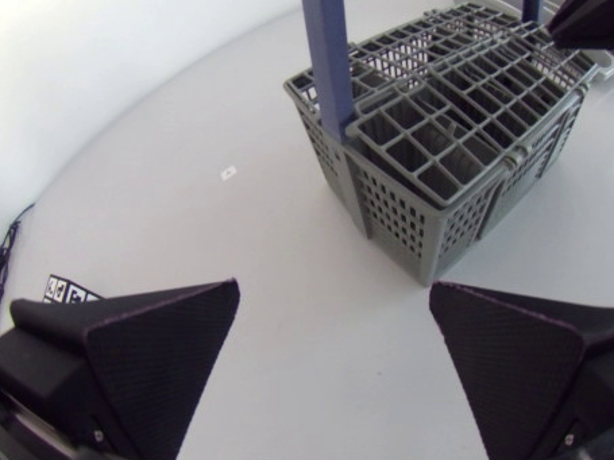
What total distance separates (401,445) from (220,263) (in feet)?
0.722

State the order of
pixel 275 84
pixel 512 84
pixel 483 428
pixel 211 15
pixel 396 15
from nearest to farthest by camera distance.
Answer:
1. pixel 483 428
2. pixel 512 84
3. pixel 275 84
4. pixel 396 15
5. pixel 211 15

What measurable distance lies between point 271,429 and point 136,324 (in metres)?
0.197

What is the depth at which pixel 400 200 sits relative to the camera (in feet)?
0.488

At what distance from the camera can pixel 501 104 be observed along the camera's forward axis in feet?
0.461

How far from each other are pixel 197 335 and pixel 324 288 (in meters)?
0.172

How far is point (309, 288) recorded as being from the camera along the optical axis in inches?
9.73

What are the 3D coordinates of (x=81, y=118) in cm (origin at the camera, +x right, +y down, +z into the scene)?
(-49.0, -22.6, 49.2)

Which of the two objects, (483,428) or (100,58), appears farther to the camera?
(100,58)

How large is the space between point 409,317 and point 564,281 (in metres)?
0.136

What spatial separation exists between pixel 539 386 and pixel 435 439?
169mm

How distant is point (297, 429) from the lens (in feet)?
0.638

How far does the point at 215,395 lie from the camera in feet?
0.731

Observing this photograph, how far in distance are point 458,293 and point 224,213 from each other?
0.265m

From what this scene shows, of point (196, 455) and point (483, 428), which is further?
point (196, 455)

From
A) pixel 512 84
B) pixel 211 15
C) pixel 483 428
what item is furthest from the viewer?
pixel 211 15

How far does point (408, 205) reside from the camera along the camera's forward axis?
0.143m

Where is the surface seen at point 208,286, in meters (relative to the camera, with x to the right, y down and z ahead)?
(-0.029, 0.017, 0.087)

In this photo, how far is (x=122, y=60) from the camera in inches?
18.22

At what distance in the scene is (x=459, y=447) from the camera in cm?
15.4

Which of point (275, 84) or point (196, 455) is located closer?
point (196, 455)

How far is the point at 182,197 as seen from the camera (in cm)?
34.4

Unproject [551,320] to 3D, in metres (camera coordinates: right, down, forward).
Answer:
(0.047, 0.019, 0.044)
